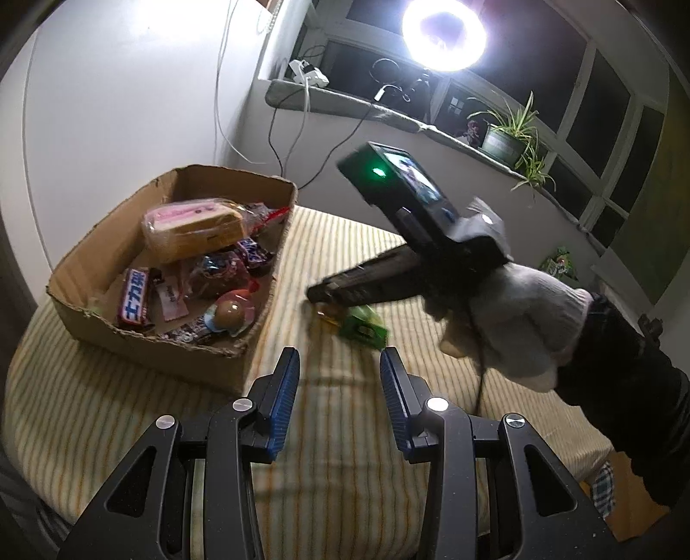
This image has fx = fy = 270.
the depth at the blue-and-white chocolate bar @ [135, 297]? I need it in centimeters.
Roughly 16.2 centimeters from the viewpoint.
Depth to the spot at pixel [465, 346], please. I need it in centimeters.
Looks like 18.0 centimeters.
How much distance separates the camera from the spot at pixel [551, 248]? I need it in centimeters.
Roughly 81.1 centimeters from the viewpoint.
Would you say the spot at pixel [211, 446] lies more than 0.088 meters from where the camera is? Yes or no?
no
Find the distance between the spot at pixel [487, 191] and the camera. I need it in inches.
About 27.4 inches.
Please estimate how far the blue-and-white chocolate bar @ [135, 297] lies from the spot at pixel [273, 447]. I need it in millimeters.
Around 174 millimeters.
